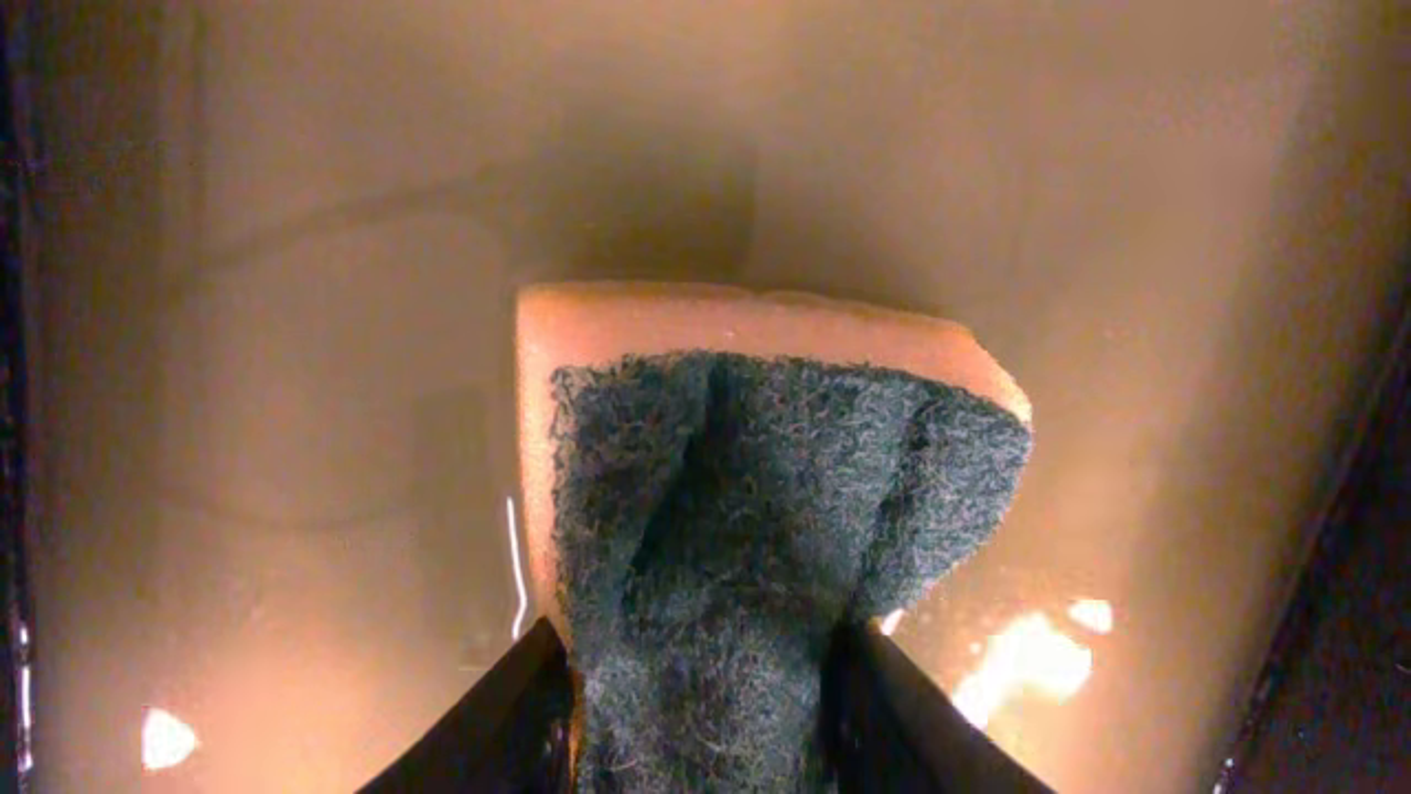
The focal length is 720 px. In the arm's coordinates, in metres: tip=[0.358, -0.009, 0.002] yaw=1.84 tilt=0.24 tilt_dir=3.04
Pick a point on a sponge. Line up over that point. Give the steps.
Sponge: pixel (777, 437)
Where the gripper would land: (701, 651)
Offset right in the image ≈ 0.007 m
Offset up in the image ≈ 0.032 m
Image right, in the arm's axes = (cos(yaw), sin(yaw)) = (cos(1.84), sin(1.84)) = (-0.266, 0.964)
Image up, in the arm's axes = (-sin(yaw), cos(yaw)) = (-0.964, -0.266)
Move = offset right · image right + offset up · image up = 0.007 · (-0.266, 0.964) + 0.032 · (-0.964, -0.266) = (-0.033, -0.002) m
Target = tip + move = (0.358, -0.009) + (-0.033, -0.002) = (0.325, -0.011) m
Length of the move = √((-0.033)² + (-0.002)²) = 0.033 m
Lined up already (within 0.02 m)? 0.033 ≥ 0.02, so no
